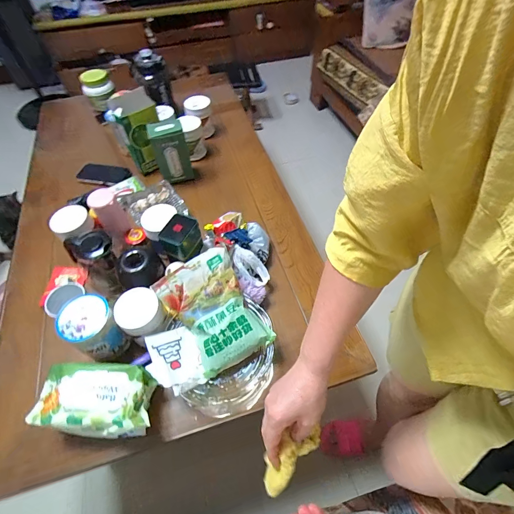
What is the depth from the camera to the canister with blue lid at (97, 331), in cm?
62.8
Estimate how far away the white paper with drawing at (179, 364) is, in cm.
60.6
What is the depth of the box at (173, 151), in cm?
93.3
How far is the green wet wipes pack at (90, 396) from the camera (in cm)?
55.0
